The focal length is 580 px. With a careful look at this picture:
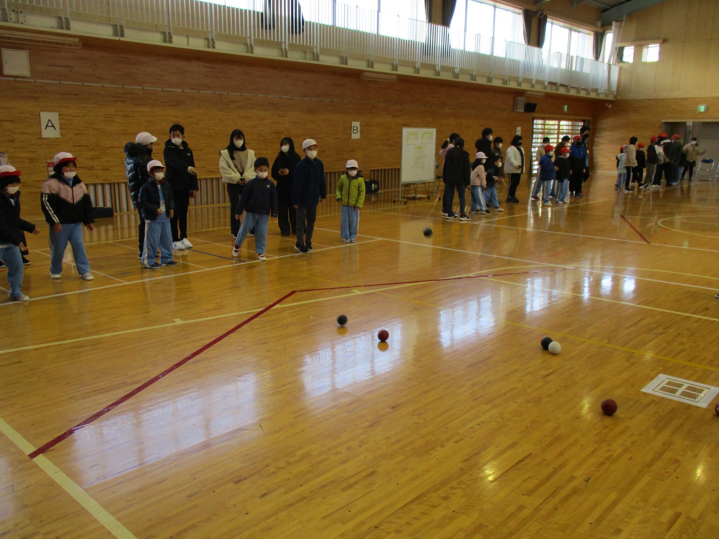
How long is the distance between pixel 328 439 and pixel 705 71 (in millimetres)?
30475

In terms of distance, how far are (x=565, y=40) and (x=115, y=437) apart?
30399 mm

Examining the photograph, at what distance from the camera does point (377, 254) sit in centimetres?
971

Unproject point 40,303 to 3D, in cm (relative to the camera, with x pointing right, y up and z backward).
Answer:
(-369, -39, -669)

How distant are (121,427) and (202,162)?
1242 centimetres

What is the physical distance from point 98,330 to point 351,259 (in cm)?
433

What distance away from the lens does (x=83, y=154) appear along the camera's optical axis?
42.7ft

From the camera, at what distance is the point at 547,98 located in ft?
91.7

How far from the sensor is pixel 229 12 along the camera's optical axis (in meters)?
14.8

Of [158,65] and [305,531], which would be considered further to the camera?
[158,65]

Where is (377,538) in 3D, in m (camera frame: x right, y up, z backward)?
(0.08, -1.28, -2.78)

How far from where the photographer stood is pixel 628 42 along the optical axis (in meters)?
29.6

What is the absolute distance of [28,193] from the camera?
1238cm

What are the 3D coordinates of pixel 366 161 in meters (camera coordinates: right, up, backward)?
(0.24, 3.68, -19.87)

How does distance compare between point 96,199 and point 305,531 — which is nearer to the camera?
point 305,531

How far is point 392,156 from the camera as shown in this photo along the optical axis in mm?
20815

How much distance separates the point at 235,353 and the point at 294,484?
2166mm

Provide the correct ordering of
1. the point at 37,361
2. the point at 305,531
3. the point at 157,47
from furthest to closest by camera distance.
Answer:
1. the point at 157,47
2. the point at 37,361
3. the point at 305,531

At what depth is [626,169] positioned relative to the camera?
68.6ft

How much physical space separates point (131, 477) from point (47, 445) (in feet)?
2.42

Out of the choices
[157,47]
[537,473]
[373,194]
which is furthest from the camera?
[373,194]

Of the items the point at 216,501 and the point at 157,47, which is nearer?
the point at 216,501

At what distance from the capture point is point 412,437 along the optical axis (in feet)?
12.3
